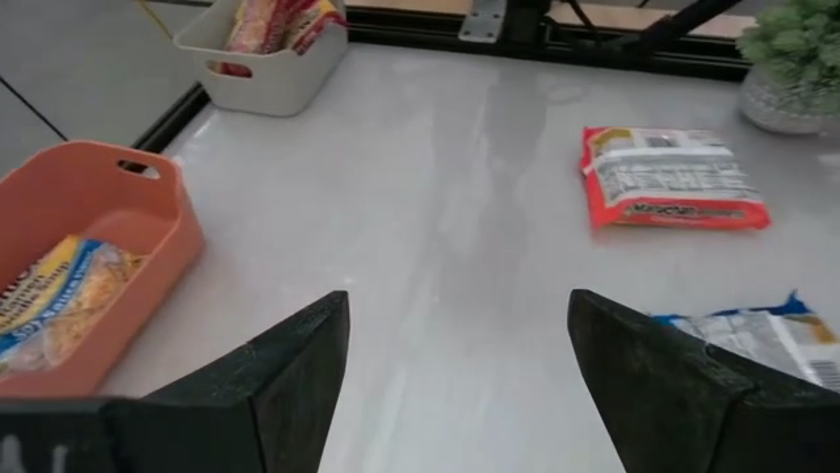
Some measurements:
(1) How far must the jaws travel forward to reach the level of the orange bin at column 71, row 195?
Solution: 0.262 m
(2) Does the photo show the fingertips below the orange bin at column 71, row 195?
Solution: yes
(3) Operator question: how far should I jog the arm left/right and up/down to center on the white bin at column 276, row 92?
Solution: left: 0.173 m; up: 0.049 m
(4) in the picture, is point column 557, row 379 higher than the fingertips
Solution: no
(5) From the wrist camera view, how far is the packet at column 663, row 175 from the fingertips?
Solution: 0.332 m
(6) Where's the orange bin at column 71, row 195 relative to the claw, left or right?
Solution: left
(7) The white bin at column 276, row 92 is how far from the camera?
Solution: 0.464 m
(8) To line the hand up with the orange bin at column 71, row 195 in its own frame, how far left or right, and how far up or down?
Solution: left: 0.319 m; down: 0.033 m
